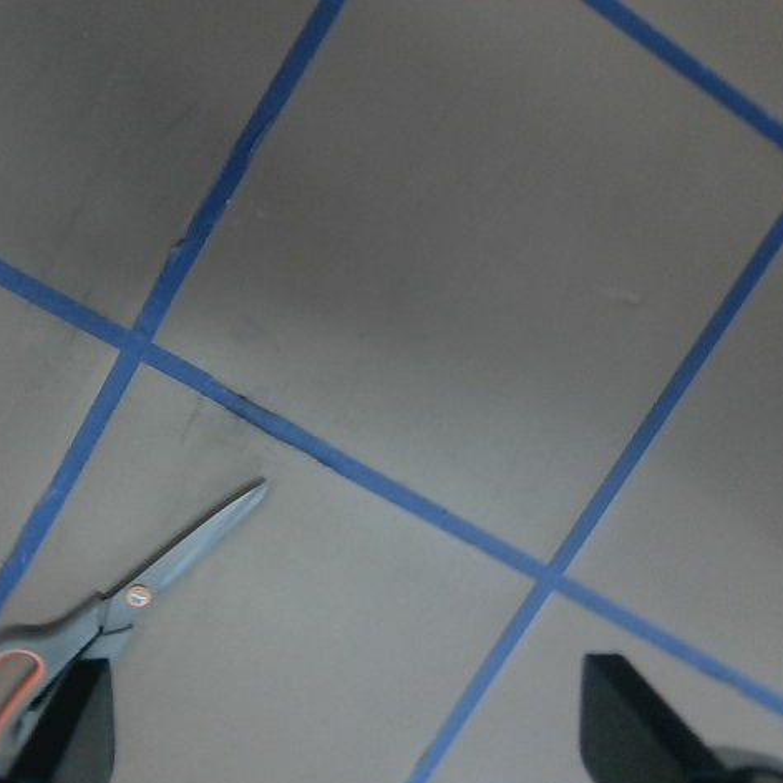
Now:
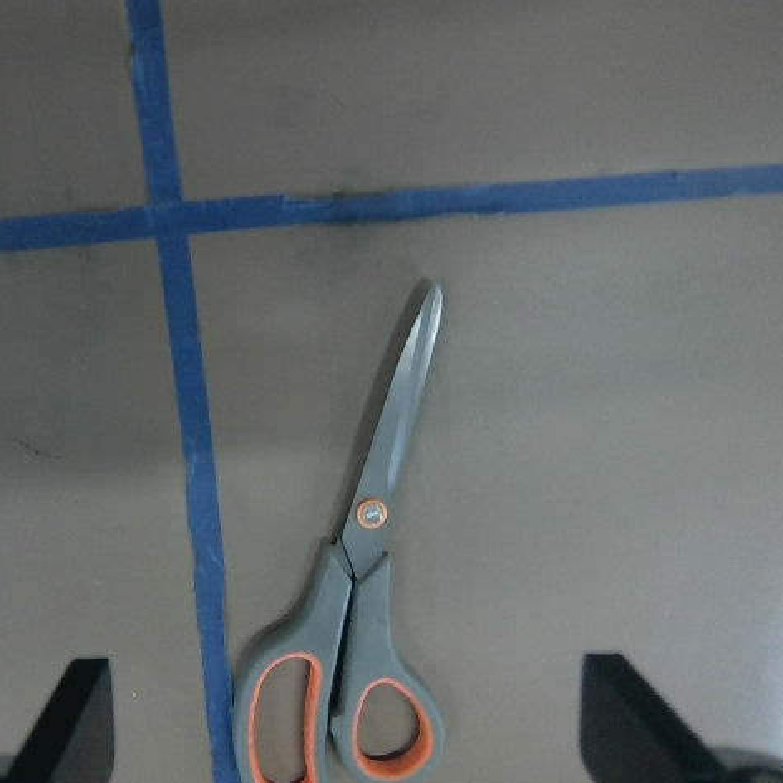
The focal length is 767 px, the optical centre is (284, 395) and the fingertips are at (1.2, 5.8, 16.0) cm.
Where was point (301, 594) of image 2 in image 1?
[63, 617]
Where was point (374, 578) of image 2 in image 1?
[114, 636]
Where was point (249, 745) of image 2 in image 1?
out of view
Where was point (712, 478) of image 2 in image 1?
[359, 707]
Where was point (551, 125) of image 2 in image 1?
[389, 438]
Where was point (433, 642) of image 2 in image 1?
[126, 702]
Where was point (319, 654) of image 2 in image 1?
[47, 663]
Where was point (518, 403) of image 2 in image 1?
[271, 585]
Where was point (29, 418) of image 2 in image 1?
out of view
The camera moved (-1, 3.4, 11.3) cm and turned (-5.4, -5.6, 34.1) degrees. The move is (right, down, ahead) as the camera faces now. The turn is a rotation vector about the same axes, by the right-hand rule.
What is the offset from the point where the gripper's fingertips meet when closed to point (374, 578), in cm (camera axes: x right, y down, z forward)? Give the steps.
In image 1: (114, 636)
Lens distortion: small
With the camera's turn undone = (114, 636) rotated by (5.4, 5.6, -34.1) degrees = (328, 591)
Shift in x = 328 − 374 = -46 px
Pixels from centre = 328 − 284 = 44 px
Depth = (focal length × move right − pixels from centre × move ahead) / shift = (767 × (-1) − 44 × 11.3) / (-46) = (-767 − 497.2) / (-46) = -1264.2 / (-46) = 27.5 cm
Right of the camera = (x − centre x) × depth / focal length = (374 − 284) × 27.5 / 767 = 3.2 cm
Down from the camera = (y − centre y) × depth / focal length = (578 − 395) × 27.5 / 767 = 6.6 cm
Offset = (right, down, depth) − fingertips = (3.2, 6.6, 27.5) − (1.2, 5.8, 16.0) = (2.0, 0.8, 11.5) cm
Between the fingers? no
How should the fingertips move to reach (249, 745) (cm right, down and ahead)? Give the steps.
In image 1: out of view, so can't triangulate
Depth by eye ≈ 28.0 cm
Right of the camera = (x − centre x) × depth / focal length = (249 − 284) × 28.0 / 767 = -1.3 cm
Down from the camera = (y − centre y) × depth / focal length = (745 − 395) × 28.0 / 767 = 12.8 cm
Offset = (right, down, depth) − fingertips = (-1.3, 12.8, 28.0) − (1.2, 5.8, 16.0) = (-2.5, 7.0, 12.0) cm
Between the fingers? no
